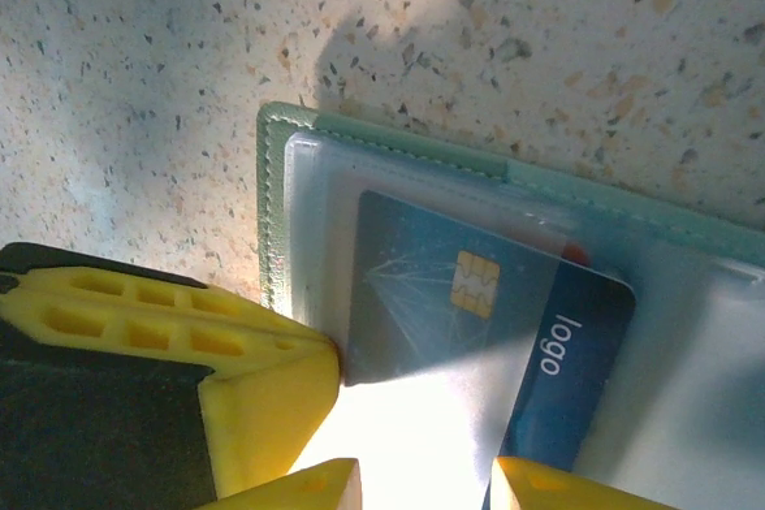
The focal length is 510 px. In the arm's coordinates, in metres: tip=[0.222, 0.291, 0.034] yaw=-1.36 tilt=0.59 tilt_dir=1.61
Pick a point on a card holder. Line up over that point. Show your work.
Card holder: at (712, 426)
Where the gripper would land: (470, 434)
Offset right in the picture ≈ 0.042 m
Offset up in the picture ≈ 0.018 m
Picture right, in the arm's axes = (cos(yaw), sin(yaw)) = (cos(-1.36), sin(-1.36)) = (0.209, -0.978)
Picture up, in the arm's axes = (-sin(yaw), cos(yaw)) = (0.978, 0.209)
Move = offset right * picture right + offset up * picture up = 0.042 * (0.209, -0.978) + 0.018 * (0.978, 0.209) = (0.026, -0.037) m
New position = tip + move = (0.222, 0.291) + (0.026, -0.037) = (0.248, 0.254) m
Distance to move = sqrt(0.026^2 + (-0.037)^2) = 0.045 m
Lined up before the move (within 0.02 m)? 0.045 >= 0.02, so no
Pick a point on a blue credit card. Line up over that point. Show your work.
Blue credit card: at (449, 292)
Where the gripper would land: (470, 434)
Offset right in the picture ≈ -0.005 m
Offset up in the picture ≈ 0.031 m
Picture right, in the arm's axes = (cos(yaw), sin(yaw)) = (cos(-1.36), sin(-1.36)) = (0.209, -0.978)
Picture up, in the arm's axes = (-sin(yaw), cos(yaw)) = (0.978, 0.209)
Move = offset right * picture right + offset up * picture up = -0.005 * (0.209, -0.978) + 0.031 * (0.978, 0.209) = (0.029, 0.011) m
New position = tip + move = (0.222, 0.291) + (0.029, 0.011) = (0.251, 0.302) m
Distance to move = sqrt(0.029^2 + 0.011^2) = 0.031 m
Lined up before the move (within 0.02 m)? 0.031 >= 0.02, so no
